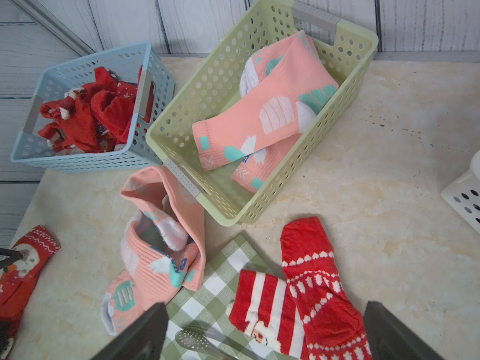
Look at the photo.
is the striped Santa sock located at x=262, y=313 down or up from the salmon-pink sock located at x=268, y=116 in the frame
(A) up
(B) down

B

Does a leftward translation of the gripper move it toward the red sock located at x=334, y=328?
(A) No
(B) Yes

A

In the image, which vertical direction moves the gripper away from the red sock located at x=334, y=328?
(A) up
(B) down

A

